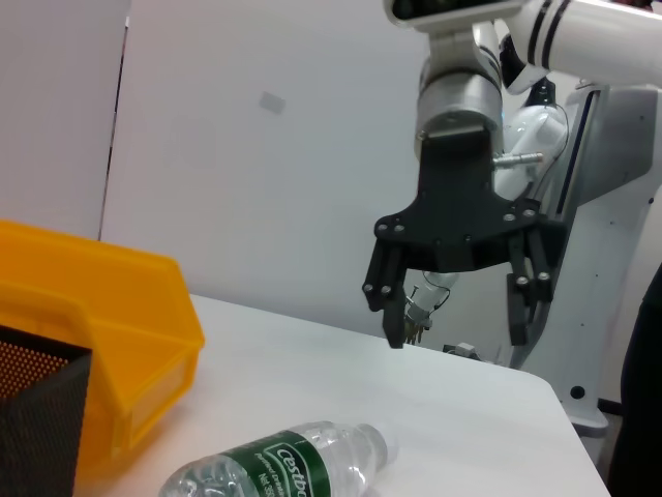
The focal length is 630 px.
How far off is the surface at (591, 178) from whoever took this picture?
1.91 meters
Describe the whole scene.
A clear plastic bottle with a green label lies on a white table, with a yellow-orange container and a black mesh object to its left. A white robot arm with a black two-fingered gripper hangs above the table. Behind it are a pale wall or panel and more robotic equipment.
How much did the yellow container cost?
Can't tell from the photo.
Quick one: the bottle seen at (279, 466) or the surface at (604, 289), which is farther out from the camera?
the surface at (604, 289)
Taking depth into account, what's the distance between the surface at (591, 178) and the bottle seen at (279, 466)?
1.80 meters
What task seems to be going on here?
A robot arm seems to be getting ready to pick up a plastic bottle from the table.
